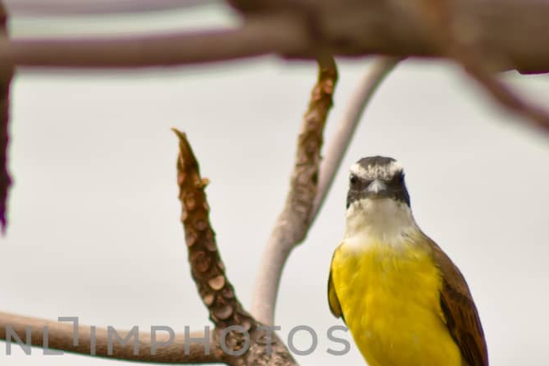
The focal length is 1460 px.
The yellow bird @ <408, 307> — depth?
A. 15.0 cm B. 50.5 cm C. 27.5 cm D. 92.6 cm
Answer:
D
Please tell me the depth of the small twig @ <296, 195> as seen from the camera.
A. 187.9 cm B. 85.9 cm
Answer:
B
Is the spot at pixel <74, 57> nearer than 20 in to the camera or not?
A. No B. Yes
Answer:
B
